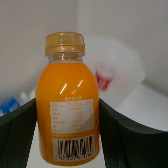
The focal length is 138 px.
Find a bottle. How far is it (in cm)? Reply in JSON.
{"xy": [66, 101], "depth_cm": 10.7}
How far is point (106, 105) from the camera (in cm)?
11.9
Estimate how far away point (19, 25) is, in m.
0.43
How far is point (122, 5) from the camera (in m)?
0.53
